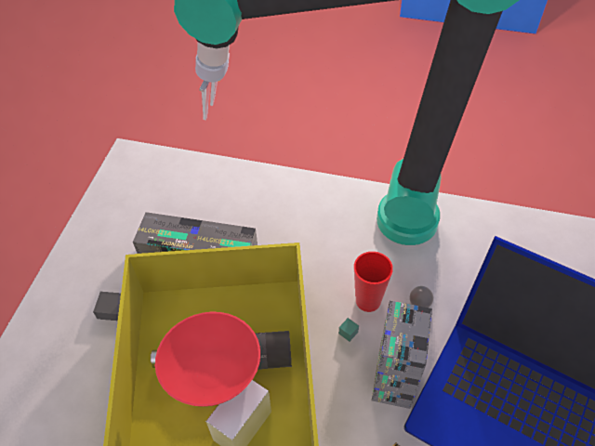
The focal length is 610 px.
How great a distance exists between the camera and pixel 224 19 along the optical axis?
854 millimetres

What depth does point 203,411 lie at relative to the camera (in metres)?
1.000

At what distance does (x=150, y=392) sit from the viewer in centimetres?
102.1

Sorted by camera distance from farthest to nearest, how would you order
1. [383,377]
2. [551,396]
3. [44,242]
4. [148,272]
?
[44,242], [148,272], [551,396], [383,377]

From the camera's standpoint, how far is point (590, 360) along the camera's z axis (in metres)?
0.974

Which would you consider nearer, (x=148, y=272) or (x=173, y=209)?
(x=148, y=272)

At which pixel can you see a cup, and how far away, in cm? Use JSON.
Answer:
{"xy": [372, 272], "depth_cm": 109.1}

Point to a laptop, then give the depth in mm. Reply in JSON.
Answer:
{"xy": [515, 359], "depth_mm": 1036}

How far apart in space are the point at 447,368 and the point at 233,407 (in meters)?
0.368

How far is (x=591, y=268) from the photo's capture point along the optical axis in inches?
45.59

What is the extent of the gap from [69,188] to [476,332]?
61.89 inches

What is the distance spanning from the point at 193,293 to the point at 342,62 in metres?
1.641

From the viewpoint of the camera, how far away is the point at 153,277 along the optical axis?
3.611 feet

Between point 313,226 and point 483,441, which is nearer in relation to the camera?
point 483,441

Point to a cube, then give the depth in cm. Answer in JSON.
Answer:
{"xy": [349, 329], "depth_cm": 106.1}

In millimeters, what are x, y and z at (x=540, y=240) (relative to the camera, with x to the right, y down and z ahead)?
(477, 34, 1199)

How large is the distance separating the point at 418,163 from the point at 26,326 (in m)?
0.756

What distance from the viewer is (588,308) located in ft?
3.067

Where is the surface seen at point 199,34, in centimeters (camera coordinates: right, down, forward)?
(-14.3, -27.4, 88.9)

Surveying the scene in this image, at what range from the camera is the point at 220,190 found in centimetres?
129.0

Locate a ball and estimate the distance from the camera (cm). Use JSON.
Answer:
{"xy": [421, 296], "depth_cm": 108.0}
